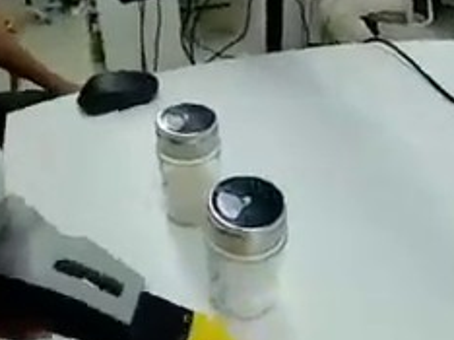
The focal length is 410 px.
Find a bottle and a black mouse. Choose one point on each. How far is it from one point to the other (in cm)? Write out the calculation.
Bottle: pixel (187, 131), depth ≈ 27.0 cm
Black mouse: pixel (109, 92), depth ≈ 45.4 cm
Offset in the image plane ≈ 13.8 cm
Depth offset = 45.4 - 27.0 = 18.4 cm
Total distance = sqrt(offset in the image plane^2 + depth offset^2) = sqrt(13.8^2 + 18.4^2) = 23.0 cm
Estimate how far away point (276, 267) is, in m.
0.235
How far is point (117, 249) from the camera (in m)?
0.317
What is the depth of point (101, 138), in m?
0.424
